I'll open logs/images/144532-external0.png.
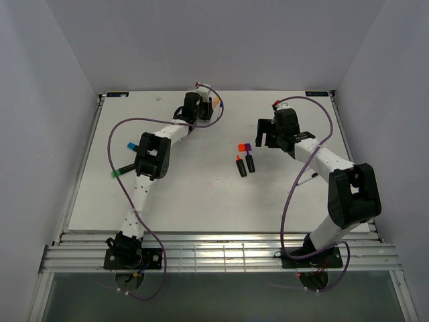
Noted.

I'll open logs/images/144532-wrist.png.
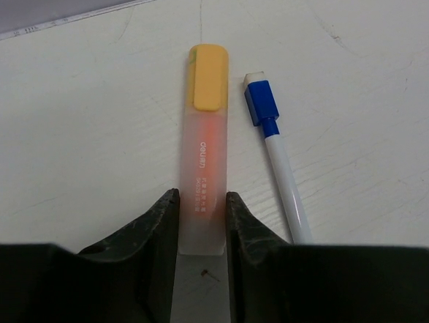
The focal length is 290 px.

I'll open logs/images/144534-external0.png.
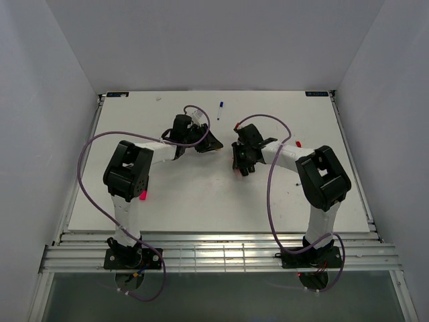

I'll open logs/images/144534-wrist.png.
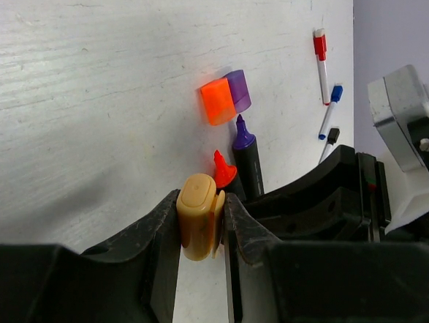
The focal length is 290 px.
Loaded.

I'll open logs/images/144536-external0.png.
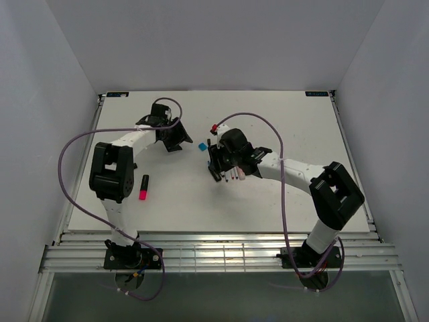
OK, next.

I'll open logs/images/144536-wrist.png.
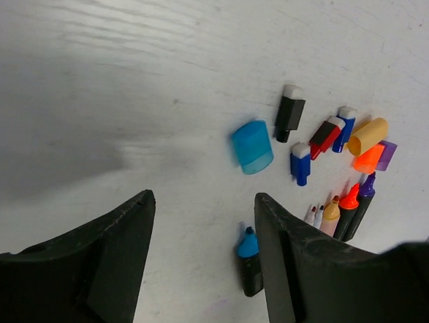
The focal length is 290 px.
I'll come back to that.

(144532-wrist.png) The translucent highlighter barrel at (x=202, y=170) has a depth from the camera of 14.9 centimeters.
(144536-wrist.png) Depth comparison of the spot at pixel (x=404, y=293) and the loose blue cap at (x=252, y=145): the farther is the loose blue cap at (x=252, y=145).
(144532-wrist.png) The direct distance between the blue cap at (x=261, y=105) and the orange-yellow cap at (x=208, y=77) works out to 3.3 centimeters.
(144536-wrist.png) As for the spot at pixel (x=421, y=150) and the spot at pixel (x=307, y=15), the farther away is the spot at pixel (x=421, y=150).
